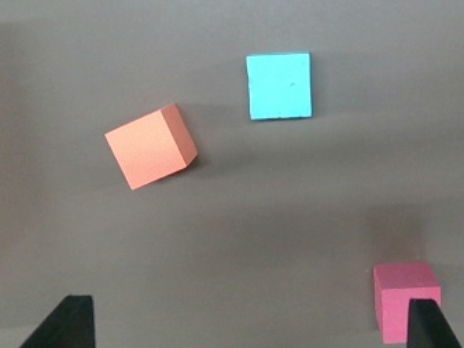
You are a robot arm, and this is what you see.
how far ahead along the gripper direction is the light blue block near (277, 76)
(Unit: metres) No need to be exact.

0.34

